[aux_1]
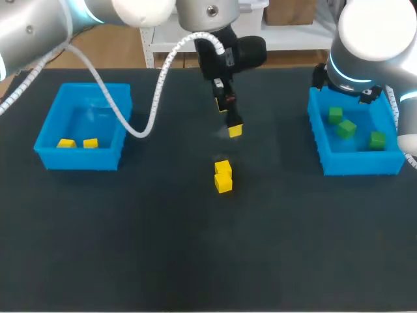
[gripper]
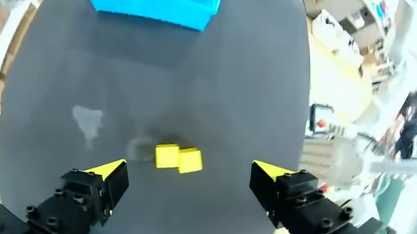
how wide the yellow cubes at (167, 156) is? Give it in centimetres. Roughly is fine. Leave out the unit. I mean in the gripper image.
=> 3
